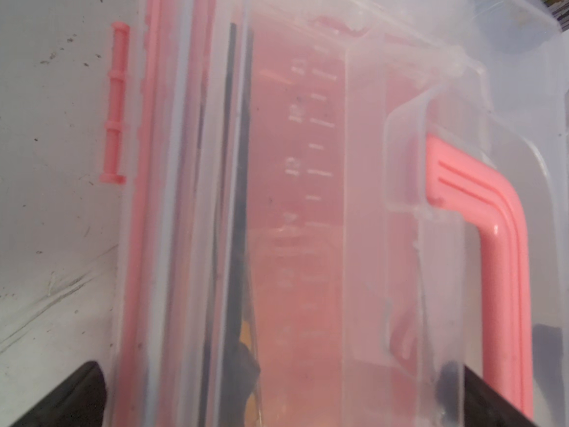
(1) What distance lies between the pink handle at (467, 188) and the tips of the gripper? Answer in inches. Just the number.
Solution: 3.0
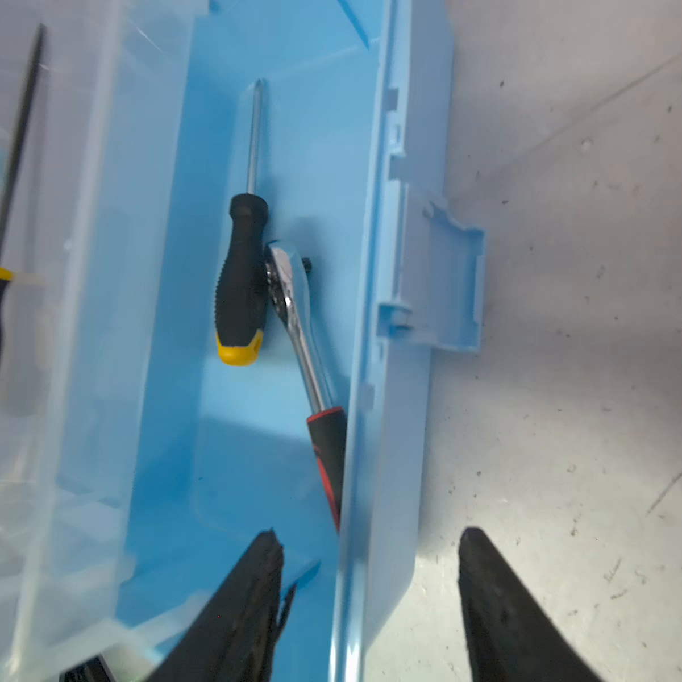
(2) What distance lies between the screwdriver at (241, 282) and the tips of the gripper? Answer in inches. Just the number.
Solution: 5.0
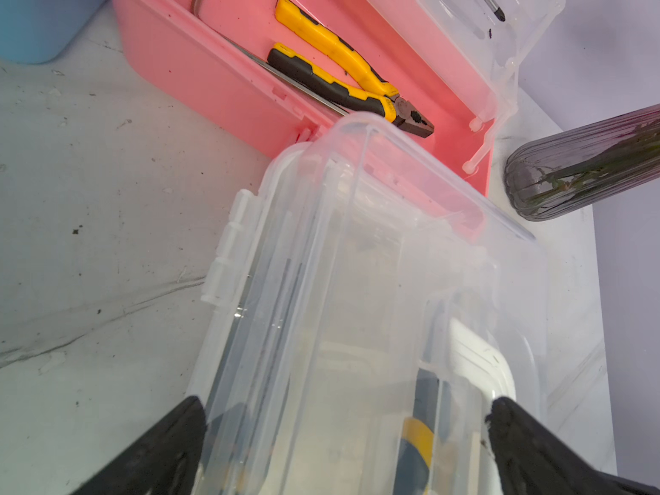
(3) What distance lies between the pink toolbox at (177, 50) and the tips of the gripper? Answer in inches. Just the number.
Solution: 6.9
